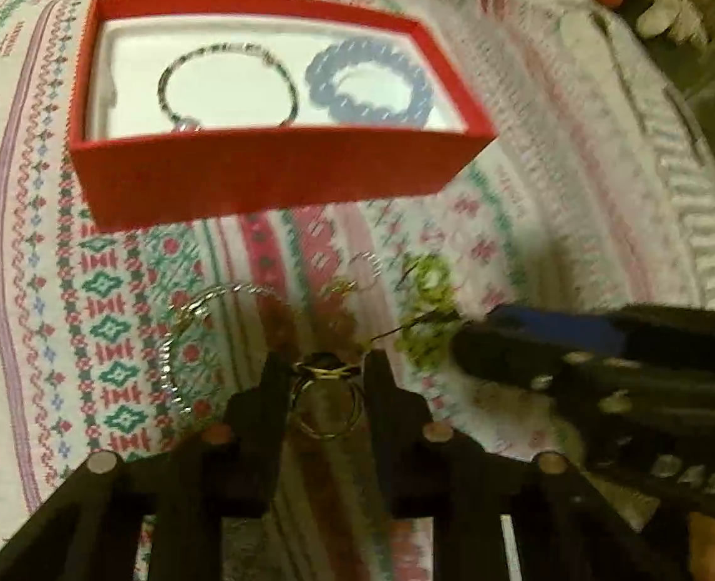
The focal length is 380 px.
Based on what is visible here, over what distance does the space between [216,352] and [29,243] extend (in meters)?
0.093

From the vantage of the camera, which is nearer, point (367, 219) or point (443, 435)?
point (443, 435)

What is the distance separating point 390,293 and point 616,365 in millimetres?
110

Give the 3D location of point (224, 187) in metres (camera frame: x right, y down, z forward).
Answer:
(-0.050, -0.039, 0.135)

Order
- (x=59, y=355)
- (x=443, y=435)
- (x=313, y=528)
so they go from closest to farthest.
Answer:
1. (x=443, y=435)
2. (x=59, y=355)
3. (x=313, y=528)

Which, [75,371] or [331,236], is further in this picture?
[331,236]

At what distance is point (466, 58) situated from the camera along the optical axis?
0.272m

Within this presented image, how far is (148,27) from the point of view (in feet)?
0.400

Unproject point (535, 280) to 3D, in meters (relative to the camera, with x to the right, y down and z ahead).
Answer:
(0.113, -0.005, 0.226)

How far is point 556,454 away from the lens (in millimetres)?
73

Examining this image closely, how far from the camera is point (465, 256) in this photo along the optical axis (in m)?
0.207

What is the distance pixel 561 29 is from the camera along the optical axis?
1.310ft

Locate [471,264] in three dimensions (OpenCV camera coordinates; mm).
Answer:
(64, -14, 208)

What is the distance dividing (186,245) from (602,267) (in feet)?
0.960

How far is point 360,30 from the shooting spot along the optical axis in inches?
6.91

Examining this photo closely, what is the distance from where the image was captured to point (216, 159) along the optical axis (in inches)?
4.57

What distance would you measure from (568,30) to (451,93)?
0.448 m

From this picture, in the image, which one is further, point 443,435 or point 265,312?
point 265,312

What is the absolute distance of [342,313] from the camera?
0.169m

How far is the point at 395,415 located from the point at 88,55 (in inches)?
6.32

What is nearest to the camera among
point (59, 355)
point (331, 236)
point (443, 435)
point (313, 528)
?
point (443, 435)

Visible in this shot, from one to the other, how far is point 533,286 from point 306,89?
6.87 inches

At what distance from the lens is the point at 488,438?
6.88 inches
